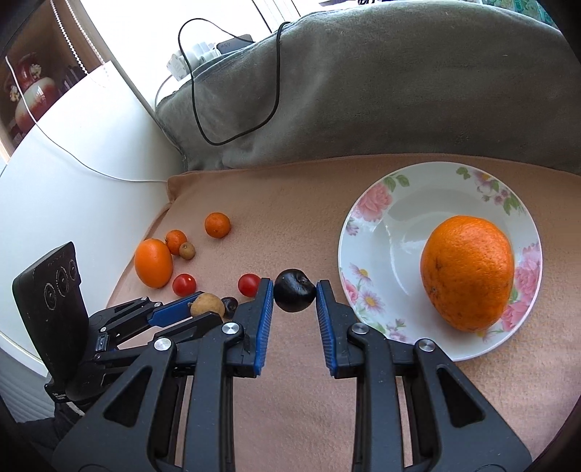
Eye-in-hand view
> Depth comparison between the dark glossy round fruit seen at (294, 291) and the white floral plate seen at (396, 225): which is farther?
the white floral plate
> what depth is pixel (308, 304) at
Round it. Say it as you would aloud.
twelve centimetres
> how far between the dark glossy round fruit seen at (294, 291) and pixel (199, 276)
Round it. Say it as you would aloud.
twenty-one centimetres
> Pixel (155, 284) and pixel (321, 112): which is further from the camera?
pixel (155, 284)
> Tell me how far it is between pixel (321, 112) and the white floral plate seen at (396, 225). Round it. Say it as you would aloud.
fourteen centimetres
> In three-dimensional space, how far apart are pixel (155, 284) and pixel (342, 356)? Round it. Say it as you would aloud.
thirty-one centimetres
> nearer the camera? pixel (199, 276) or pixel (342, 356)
pixel (342, 356)
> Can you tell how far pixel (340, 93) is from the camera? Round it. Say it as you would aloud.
nineteen centimetres
